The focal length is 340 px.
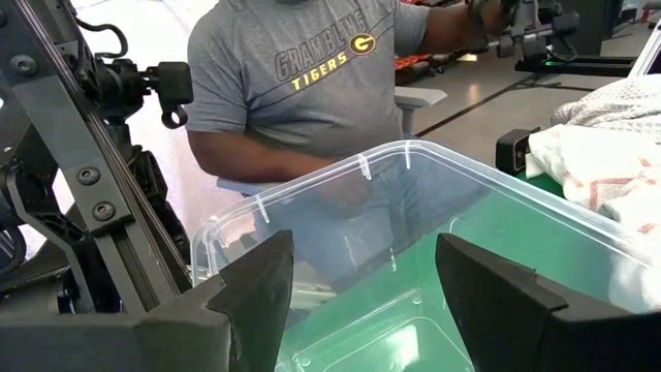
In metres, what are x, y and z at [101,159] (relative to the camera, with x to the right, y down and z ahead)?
(-0.110, -0.014, 0.158)

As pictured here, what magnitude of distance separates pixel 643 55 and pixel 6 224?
912mm

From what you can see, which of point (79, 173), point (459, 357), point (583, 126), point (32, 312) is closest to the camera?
point (79, 173)

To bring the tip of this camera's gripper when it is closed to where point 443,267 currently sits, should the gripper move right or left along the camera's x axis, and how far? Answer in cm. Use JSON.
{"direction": "right", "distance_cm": 2.4}

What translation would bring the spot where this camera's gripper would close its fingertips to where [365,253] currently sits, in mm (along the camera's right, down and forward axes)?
(24, 46, 217)

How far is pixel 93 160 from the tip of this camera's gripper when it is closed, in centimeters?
13.6

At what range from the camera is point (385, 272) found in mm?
340

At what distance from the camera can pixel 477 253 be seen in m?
0.086

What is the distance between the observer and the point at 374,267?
33.6cm

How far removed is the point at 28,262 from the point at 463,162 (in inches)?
12.33

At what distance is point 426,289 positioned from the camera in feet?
1.129

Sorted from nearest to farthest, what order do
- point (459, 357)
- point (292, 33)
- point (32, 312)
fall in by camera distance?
point (32, 312)
point (459, 357)
point (292, 33)

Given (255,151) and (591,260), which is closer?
(591,260)

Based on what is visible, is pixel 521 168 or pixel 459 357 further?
pixel 521 168

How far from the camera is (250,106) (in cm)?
58.4

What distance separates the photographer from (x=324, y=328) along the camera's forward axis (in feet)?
1.101

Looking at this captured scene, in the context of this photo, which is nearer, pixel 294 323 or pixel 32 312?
pixel 32 312

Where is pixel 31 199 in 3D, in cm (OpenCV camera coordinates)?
(-19.5, 0.8, 21.4)

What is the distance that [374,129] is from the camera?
2.098 ft

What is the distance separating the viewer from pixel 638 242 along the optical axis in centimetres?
14.0

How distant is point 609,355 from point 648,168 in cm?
36.9

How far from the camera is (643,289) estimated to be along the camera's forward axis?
0.482 feet

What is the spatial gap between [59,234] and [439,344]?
12.21 inches

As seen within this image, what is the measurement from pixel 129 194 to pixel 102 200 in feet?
0.044

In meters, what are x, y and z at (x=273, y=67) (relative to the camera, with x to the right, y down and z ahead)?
(-0.096, -0.203, 0.560)

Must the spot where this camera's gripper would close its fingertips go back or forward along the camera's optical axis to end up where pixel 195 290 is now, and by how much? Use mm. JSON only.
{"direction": "back", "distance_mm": 43}

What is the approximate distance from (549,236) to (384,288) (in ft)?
0.616
